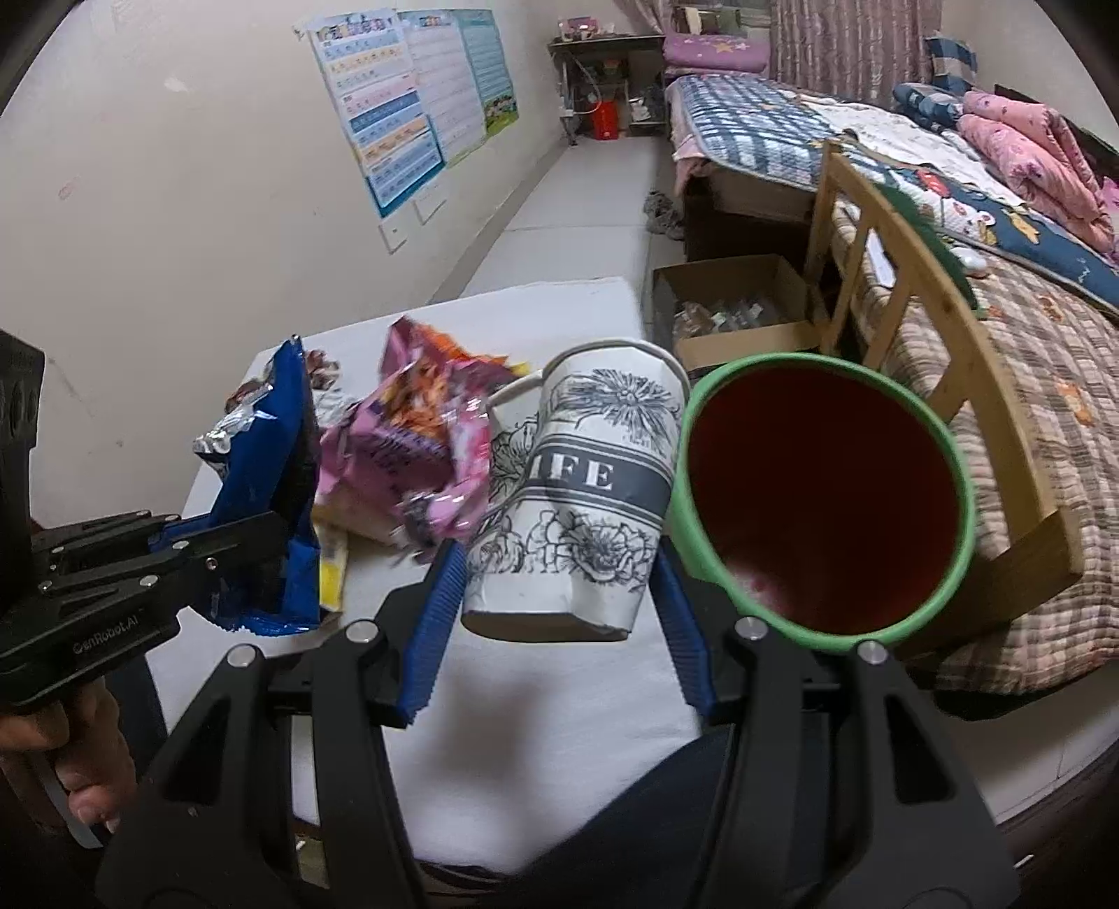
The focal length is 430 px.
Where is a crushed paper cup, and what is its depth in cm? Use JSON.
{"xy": [581, 504], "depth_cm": 10.4}
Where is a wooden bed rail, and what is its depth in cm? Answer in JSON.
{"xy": [910, 294], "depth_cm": 35.2}
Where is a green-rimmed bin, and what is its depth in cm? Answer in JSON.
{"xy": [826, 504], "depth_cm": 38.6}
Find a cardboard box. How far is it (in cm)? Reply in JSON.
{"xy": [735, 308], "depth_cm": 84.2}
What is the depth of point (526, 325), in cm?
43.1
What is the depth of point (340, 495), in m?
0.278
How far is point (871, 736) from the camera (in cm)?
4.2
